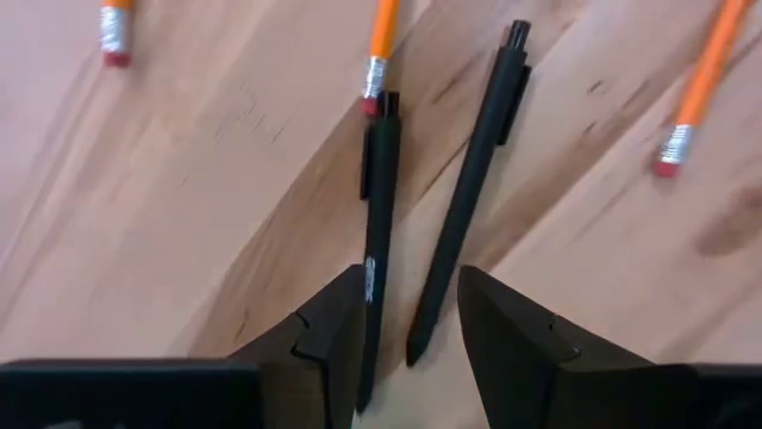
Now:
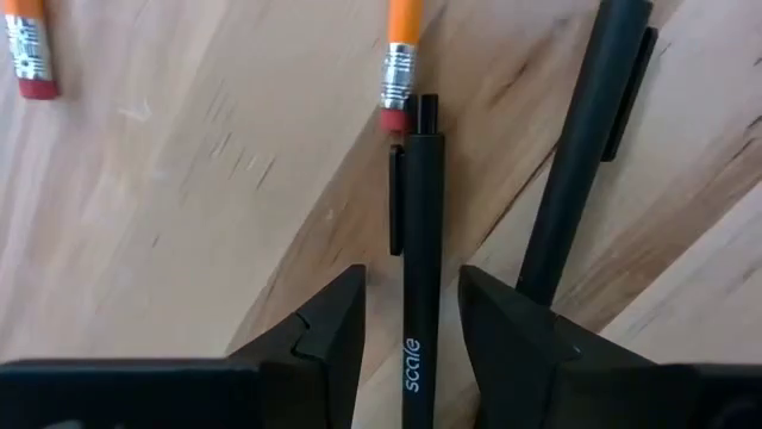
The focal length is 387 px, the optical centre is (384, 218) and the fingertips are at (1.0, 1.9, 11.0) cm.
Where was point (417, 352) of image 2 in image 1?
[374, 270]
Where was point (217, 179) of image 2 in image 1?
[240, 136]
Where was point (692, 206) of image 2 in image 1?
[552, 181]
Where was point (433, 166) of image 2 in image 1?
[393, 138]
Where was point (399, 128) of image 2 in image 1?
[372, 113]
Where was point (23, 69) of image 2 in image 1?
[106, 46]
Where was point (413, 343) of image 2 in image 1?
[371, 263]
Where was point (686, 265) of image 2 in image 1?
[550, 220]
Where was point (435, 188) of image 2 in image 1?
[393, 153]
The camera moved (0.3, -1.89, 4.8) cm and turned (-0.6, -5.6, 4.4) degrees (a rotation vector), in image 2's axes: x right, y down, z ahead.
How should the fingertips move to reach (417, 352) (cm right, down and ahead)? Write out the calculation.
Match in image 1: (374, 270)
Lens distortion: small
Corrected for the turn = (374, 270) rotated by (0.6, 5.6, -4.4) degrees = (416, 265)
Parallax in y = 265 - 352 = -87 px
Pixels from centre = 265 - 218 = 47 px
Depth = (focal length · move down - pixels from centre · move ahead) / parallax = (387 · (-1.89) - 47 · 4.8) / (-87) = (-731.43 - 225.6) / (-87) = -957.03 / (-87) = 11.0 cm
Right of the camera = (x - centre x) · depth / focal length = (417 - 384) · 11.0 / 387 = 0.9 cm
Down from the camera = (y - centre y) · depth / focal length = (352 - 218) · 11.0 / 387 = 3.8 cm
Offset = (right, down, depth) - fingertips = (0.9, 3.8, 11.0) - (1.0, 1.9, 11.0) = (-0.1, 1.9, 0.0) cm
Between the fingers? no
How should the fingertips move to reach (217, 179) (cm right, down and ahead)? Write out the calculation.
Match in image 1: (240, 136)
Lens distortion: small
Corrected for the turn = (240, 136) rotated by (0.6, 5.6, -4.4) degrees = (276, 144)
Parallax in x = 276 - 217 = 59 px
Pixels from centre = 276 - 384 = -108 px
Depth = (focal length · move right - pixels from centre · move ahead) / parallax = (387 · 0.3 - (-108) · 4.8) / 59 = (116.1 - (-518.4)) / 59 = 634.5 / 59 = 10.8 cm
Right of the camera = (x - centre x) · depth / focal length = (217 - 384) · 10.8 / 387 = -4.7 cm
Down from the camera = (y - centre y) · depth / focal length = (179 - 218) · 10.8 / 387 = -1.1 cm
Offset = (right, down, depth) - fingertips = (-4.7, -1.1, 10.8) - (1.0, 1.9, 11.0) = (-5.7, -3.0, -0.2) cm
Between the fingers? no
